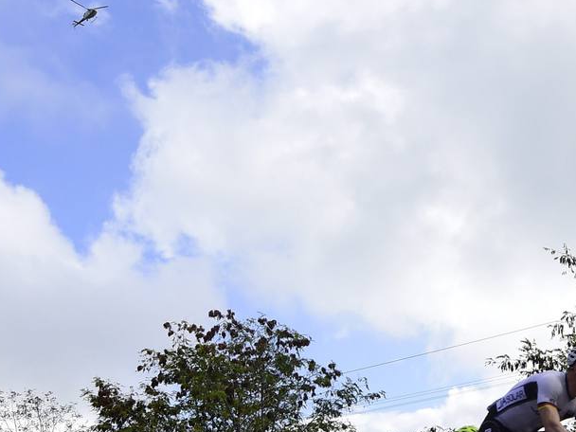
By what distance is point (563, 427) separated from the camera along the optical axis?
5.94 metres

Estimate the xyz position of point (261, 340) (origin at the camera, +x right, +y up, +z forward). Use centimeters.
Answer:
(-64, -321, 2407)

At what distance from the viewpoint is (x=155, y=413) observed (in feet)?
78.0

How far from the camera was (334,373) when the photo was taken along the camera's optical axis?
79.0ft

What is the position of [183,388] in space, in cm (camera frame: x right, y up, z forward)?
(-262, -439, 2389)

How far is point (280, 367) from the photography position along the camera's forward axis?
938 inches

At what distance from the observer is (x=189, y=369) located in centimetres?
2400

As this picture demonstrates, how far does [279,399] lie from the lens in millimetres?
23531

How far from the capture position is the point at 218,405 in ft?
75.7

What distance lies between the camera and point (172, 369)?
24.2 meters

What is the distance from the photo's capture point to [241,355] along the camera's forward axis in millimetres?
24053
